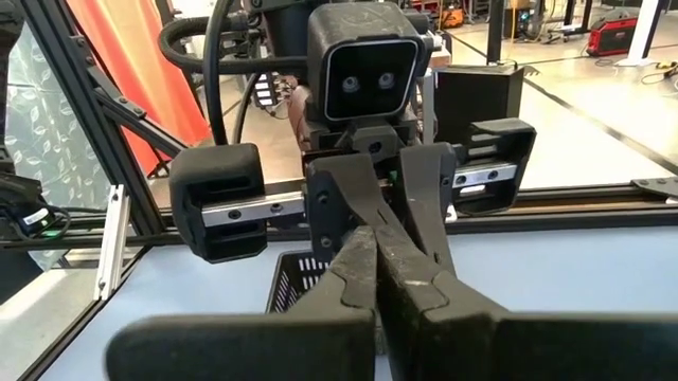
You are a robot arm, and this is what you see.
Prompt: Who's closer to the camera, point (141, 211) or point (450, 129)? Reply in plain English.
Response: Of point (141, 211) and point (450, 129), the one in front from the camera's view is point (141, 211).

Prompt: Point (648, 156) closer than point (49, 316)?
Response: No

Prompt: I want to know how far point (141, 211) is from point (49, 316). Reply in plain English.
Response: The direct distance between point (141, 211) and point (49, 316) works out to 16.3 cm.

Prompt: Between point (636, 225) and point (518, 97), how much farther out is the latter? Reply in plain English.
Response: The extra depth of point (518, 97) over point (636, 225) is 190.6 cm.

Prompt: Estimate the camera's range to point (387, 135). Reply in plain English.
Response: Looking through the camera, point (387, 135) is about 17.4 cm away.

